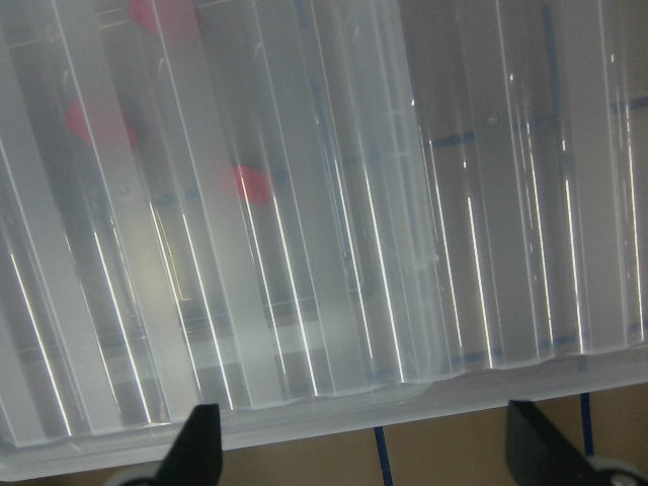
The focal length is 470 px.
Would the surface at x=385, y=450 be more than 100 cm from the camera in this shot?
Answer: no
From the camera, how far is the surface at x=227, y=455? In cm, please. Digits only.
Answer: 53.8
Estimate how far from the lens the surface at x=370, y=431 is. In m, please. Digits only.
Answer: 0.547
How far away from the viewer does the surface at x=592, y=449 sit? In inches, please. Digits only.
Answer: 22.0
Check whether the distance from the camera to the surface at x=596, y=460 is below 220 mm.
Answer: no
